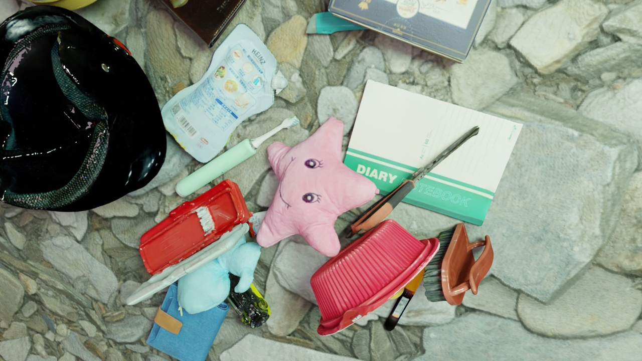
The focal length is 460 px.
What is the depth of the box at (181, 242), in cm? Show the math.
Endpoints: (125, 302), (251, 226)
Physical span ≈ 22.0 cm
Apparent span = √((251 − 125)² + (302 − 226)²) = 147 px
Depth = focal length × physical span ÷ apparent span = 460 × 22.0 ÷ 147 = 68.8 cm
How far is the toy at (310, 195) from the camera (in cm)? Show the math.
Endpoints: (332, 117), (332, 257)
Physical span ≈ 18.9 cm
Apparent span = 257 − 117 = 140 px
Depth = focal length × physical span ÷ apparent span = 460 × 18.9 ÷ 140 = 62.1 cm
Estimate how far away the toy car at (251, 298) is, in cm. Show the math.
Endpoints: (229, 274), (264, 322)
Physical span ≈ 9.5 cm
Apparent span = √((264 − 229)² + (322 − 274)²) = 59 px
Depth = focal length × physical span ÷ apparent span = 460 × 9.5 ÷ 59 = 74.1 cm
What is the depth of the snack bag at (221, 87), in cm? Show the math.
Endpoints: (268, 49), (180, 146)
Physical span ≈ 18.7 cm
Apparent span = √((268 − 180)² + (146 − 49)²) = 131 px
Depth = focal length × physical span ÷ apparent span = 460 × 18.7 ÷ 131 = 65.7 cm
